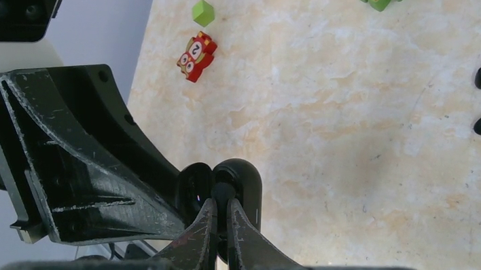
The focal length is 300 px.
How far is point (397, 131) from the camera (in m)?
0.275
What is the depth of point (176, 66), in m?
0.524
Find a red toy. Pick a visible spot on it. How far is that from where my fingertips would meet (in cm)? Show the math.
Where the fingertips would meet: pixel (224, 205), depth ≈ 14.9 cm
Red toy: pixel (197, 58), depth ≈ 45.9 cm
Ahead = object depth - fingertip depth = 45.9 - 14.9 = 31.0 cm
Right of the fingertips ≈ -5.1 cm
Down from the fingertips ≈ -18.8 cm
Straight-line distance = √(ahead² + right² + down²) = √(31.0² + (-5.1)² + (-18.8)²) = 36.6 cm
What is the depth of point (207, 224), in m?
0.105
